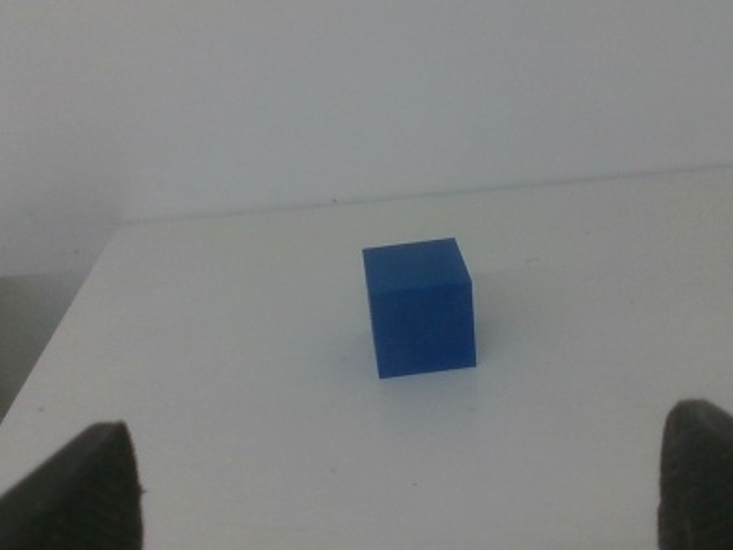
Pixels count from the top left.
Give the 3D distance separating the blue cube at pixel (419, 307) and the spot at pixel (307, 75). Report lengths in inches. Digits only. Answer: 9.7
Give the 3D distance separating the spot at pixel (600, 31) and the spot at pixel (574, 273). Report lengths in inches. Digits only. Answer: 7.2
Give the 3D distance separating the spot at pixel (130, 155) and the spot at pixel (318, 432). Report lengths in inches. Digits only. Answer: 11.9
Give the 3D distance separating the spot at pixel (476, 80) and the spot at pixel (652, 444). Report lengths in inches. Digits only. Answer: 12.2
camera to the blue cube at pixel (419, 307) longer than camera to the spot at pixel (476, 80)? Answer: Nope.
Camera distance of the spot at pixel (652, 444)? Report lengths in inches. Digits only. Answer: 15.0
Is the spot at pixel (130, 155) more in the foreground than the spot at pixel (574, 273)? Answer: Nope.
